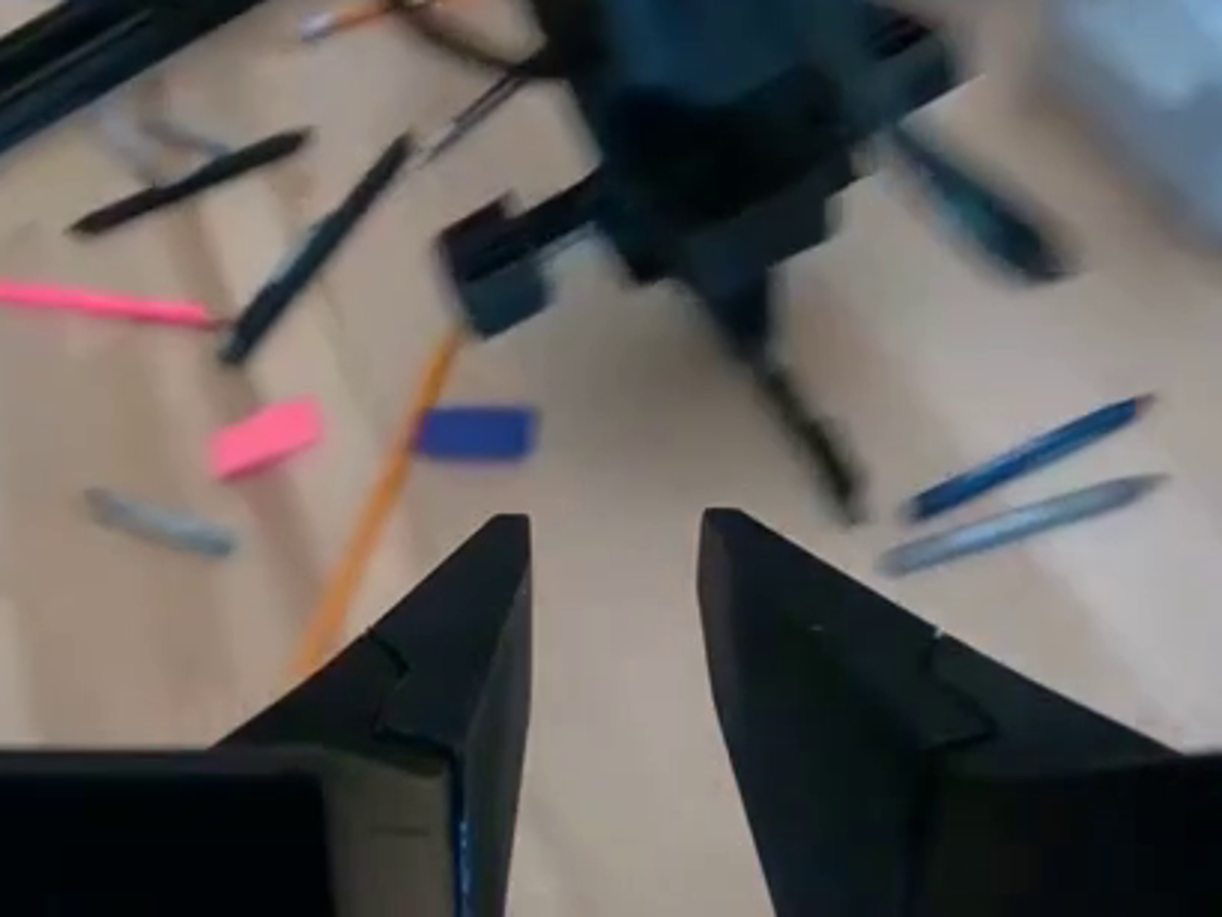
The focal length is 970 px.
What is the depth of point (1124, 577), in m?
0.308
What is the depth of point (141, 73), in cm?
57.5
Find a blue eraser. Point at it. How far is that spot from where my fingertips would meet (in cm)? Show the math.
Where the fingertips would meet: pixel (611, 549), depth ≈ 10.9 cm
Blue eraser: pixel (470, 434), depth ≈ 39.7 cm
Ahead = object depth - fingertip depth = 39.7 - 10.9 = 28.8 cm
Right of the fingertips ≈ -3.0 cm
Down from the fingertips ≈ 0.2 cm
Total distance = √(ahead² + right² + down²) = √(28.8² + (-3.0)² + 0.2²) = 29.0 cm
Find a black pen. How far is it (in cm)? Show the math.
Location: (330, 231)
Opposite edges: (223, 360), (408, 138)
Span in pixels = √((408 - 223)² + (360 - 138)²) = 289 px
Actual span ≈ 14.2 cm
Distance from the camera = focal length · actual span / span in pixels = 970 · 14.2 / 289 = 47.7 cm
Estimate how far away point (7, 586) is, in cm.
43.4
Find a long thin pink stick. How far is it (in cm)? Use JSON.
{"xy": [31, 294], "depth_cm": 51.4}
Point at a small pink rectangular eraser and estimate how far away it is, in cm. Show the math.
Location: (279, 434)
Opposite edges: (210, 462), (319, 413)
Span in pixels = √((319 - 210)² + (462 - 413)²) = 120 px
Actual span ≈ 5.4 cm
Distance from the camera = focal length · actual span / span in pixels = 970 · 5.4 / 120 = 43.6 cm
